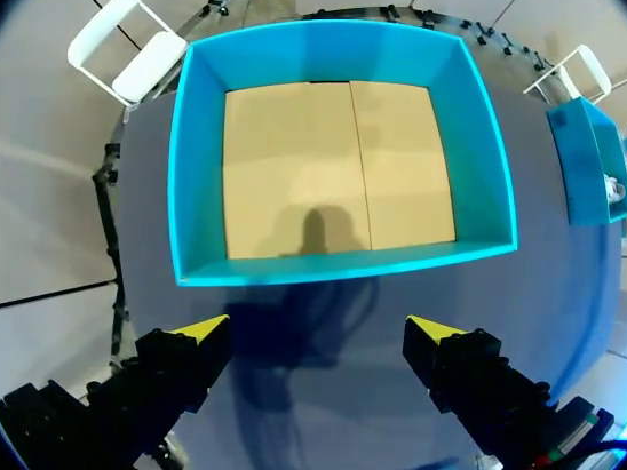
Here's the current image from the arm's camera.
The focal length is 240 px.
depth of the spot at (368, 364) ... 348 millimeters
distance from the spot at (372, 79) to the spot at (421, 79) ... 88 millimeters
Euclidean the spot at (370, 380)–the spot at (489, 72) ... 689 millimeters
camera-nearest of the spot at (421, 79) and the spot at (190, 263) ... the spot at (190, 263)
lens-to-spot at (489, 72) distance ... 348 millimeters
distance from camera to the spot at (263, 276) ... 209 millimeters
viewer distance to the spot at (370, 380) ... 348 millimeters
